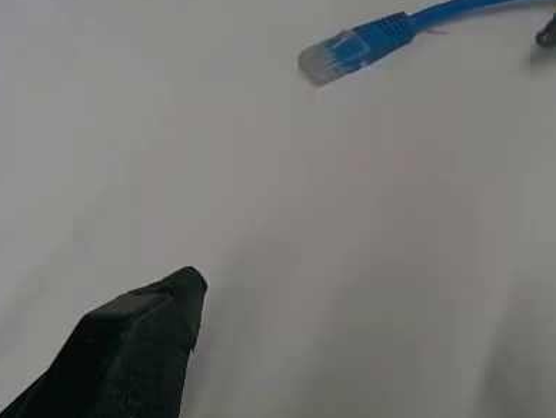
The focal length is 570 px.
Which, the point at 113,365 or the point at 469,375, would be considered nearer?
the point at 113,365

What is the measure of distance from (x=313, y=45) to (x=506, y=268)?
103 mm

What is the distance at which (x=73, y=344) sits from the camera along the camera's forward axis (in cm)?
7.2

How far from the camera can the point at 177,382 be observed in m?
0.091

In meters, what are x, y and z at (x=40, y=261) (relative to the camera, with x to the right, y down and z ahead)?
(-0.062, 0.014, 0.156)

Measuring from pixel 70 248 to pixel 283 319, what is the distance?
0.203 ft

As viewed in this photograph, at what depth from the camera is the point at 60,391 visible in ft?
0.217

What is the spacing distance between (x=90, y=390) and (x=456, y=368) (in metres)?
0.090

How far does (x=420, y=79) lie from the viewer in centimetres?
18.6

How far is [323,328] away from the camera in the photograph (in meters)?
0.137

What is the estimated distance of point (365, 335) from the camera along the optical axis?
135 mm

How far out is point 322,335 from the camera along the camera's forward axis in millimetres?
136

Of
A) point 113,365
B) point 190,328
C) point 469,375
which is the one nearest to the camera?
point 113,365

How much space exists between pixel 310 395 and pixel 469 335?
0.135 feet

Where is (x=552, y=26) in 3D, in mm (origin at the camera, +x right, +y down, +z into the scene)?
(89, -59, 176)

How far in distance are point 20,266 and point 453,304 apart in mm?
113

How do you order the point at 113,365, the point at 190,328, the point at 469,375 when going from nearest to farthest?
1. the point at 113,365
2. the point at 190,328
3. the point at 469,375

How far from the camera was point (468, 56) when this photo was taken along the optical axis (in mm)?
189

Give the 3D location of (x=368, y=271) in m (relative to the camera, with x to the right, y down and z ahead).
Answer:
(0.023, 0.016, 0.145)

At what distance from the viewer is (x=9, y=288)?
153mm

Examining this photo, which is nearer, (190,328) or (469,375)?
(190,328)
